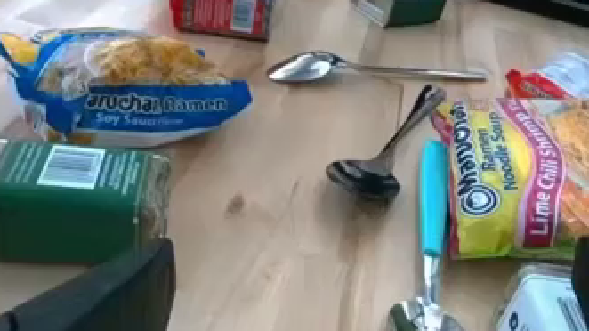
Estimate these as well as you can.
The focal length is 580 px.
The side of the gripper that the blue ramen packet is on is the left.
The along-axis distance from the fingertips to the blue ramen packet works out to 21 cm.
